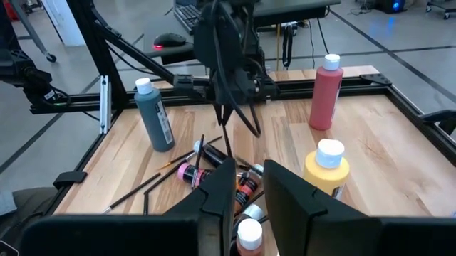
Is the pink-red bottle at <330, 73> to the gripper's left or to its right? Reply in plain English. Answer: I'd say right.
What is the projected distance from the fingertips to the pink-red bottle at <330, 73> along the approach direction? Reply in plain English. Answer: About 0.36 m along the axis.
